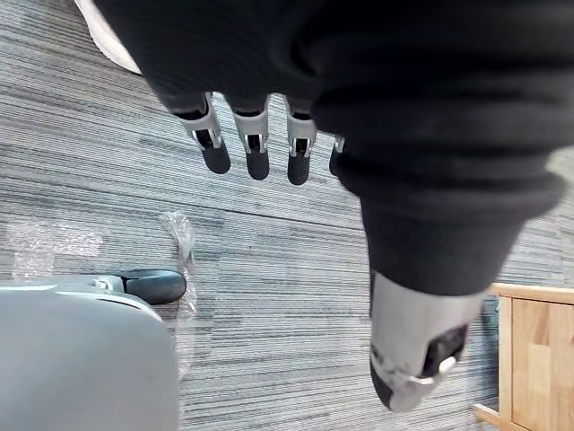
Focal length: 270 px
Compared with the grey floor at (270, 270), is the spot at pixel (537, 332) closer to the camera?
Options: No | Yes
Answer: No
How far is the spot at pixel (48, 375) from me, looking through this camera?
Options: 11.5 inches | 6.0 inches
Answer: 6.0 inches
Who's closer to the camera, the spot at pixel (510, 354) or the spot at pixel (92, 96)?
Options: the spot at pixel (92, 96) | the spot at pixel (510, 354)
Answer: the spot at pixel (92, 96)
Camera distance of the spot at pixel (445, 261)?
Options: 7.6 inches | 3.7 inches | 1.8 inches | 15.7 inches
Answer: 1.8 inches
